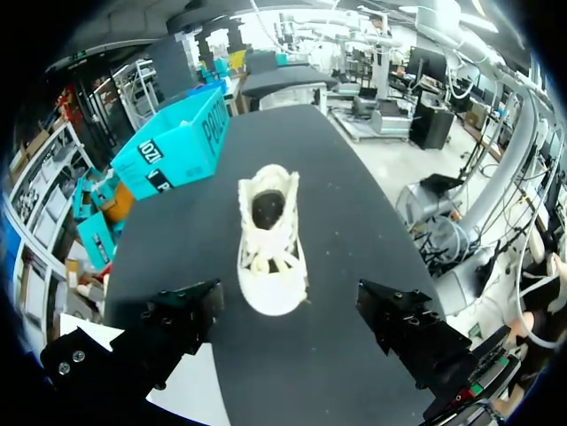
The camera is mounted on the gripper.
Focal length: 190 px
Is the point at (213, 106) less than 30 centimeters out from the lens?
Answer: No
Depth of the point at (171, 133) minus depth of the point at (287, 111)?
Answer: -34.1 centimeters
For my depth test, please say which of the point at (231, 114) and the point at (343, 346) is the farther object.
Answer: The point at (231, 114)
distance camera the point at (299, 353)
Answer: 20.4 centimeters
